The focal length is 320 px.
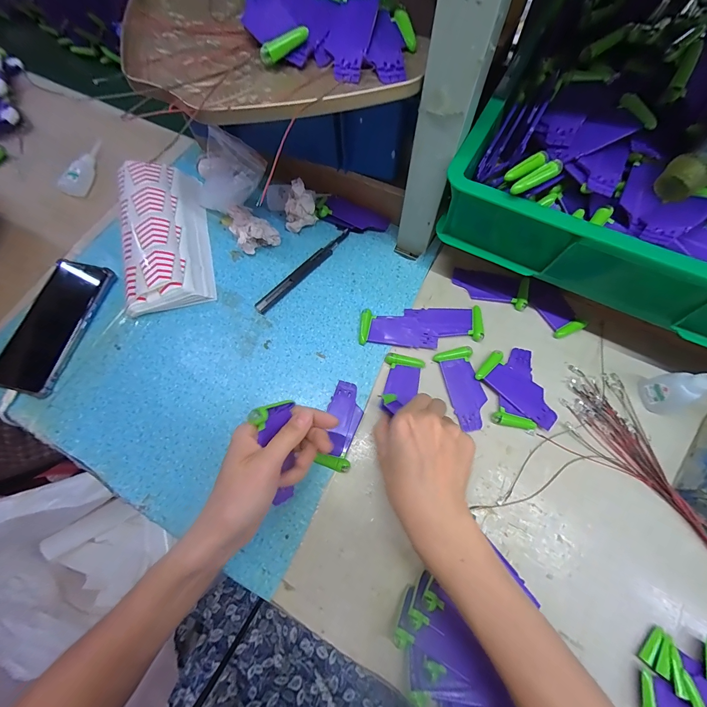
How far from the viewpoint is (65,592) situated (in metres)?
0.530

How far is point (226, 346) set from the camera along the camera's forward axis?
38.1 centimetres

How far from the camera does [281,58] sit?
27.6 centimetres

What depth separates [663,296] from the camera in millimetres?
294

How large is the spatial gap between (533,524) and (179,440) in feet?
1.203

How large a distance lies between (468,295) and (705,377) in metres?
0.228

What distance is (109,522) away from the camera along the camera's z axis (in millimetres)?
536

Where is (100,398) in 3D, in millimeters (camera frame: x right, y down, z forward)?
(-283, 51, 358)

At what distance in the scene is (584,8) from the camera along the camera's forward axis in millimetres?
318

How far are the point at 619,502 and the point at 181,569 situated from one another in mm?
387

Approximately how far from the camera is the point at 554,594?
0.946ft

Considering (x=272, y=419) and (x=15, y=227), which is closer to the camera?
(x=272, y=419)

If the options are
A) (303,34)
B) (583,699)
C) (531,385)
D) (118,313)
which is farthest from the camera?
(118,313)

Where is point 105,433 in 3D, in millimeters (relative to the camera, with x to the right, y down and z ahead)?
(-268, 86, 346)

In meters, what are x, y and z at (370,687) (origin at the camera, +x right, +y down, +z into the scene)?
(0.019, 0.359, 0.345)

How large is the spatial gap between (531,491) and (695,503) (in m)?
0.142

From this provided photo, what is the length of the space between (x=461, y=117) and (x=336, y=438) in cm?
30.9

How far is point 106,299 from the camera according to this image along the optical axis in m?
0.401

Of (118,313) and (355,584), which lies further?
(118,313)

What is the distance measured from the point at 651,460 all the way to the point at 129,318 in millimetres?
593

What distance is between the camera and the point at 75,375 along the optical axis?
0.368 m

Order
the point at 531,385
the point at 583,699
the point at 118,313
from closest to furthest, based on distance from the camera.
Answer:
the point at 583,699
the point at 531,385
the point at 118,313

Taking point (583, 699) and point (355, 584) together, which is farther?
point (355, 584)
